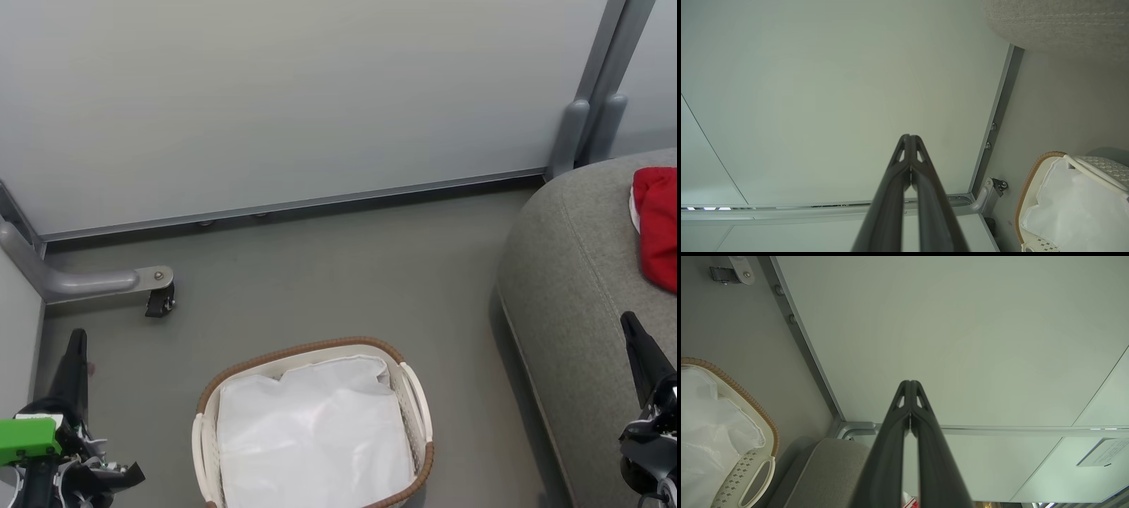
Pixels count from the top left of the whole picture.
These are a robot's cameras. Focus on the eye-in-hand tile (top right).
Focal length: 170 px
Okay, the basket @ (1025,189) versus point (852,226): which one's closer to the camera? The basket @ (1025,189).
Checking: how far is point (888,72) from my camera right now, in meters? About 0.589 meters.
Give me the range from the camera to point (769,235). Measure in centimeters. About 68.3 centimeters.
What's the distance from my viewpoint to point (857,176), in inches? About 31.0 inches.
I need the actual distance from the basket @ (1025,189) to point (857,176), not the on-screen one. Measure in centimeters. About 64.1 centimeters.
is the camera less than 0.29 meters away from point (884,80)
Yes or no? No.
